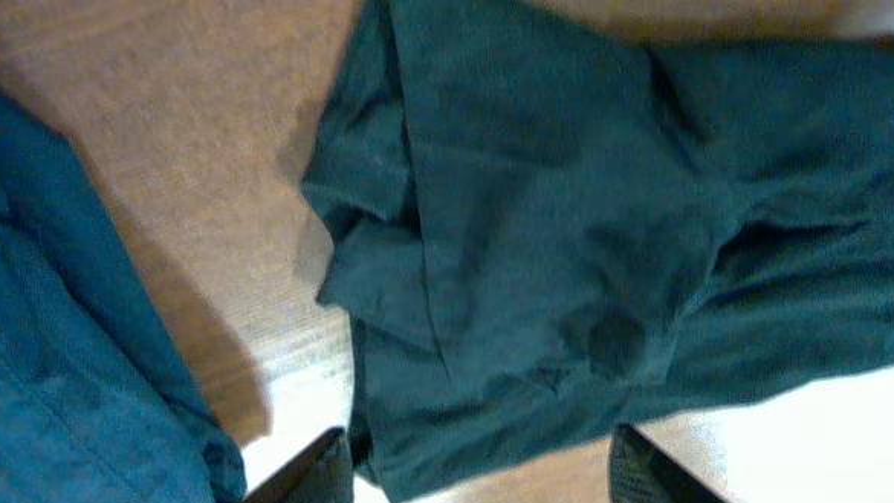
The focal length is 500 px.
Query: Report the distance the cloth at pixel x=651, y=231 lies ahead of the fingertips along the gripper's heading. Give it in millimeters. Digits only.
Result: 133
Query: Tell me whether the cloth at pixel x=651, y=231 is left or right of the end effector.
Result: right
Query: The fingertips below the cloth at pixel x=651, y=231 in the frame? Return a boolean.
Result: True
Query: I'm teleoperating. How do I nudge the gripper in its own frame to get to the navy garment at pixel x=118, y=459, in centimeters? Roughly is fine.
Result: left 16; down 9; forward 8
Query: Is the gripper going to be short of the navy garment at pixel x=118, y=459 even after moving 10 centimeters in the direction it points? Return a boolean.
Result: False
